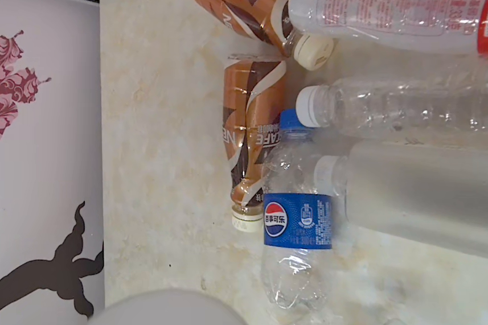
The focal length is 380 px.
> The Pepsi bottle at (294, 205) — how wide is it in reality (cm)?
Somewhere near 5.4 cm.
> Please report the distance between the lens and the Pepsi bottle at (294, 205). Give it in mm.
Close to 311 mm.
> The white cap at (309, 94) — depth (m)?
Somewhere near 0.314 m.
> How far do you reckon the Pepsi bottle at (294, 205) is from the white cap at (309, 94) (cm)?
8.6 cm or so.
